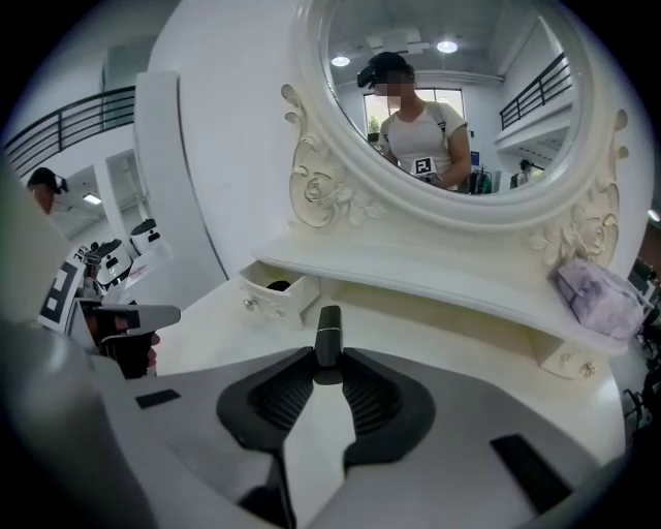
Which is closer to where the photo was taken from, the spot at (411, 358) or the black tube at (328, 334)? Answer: The black tube at (328, 334)
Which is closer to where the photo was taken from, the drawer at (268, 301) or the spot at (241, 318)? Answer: The drawer at (268, 301)
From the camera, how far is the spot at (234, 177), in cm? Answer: Around 45 cm
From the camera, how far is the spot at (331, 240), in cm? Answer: Around 31 cm
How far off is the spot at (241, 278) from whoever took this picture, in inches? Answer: Around 10 in
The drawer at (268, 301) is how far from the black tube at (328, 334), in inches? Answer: Around 5 in
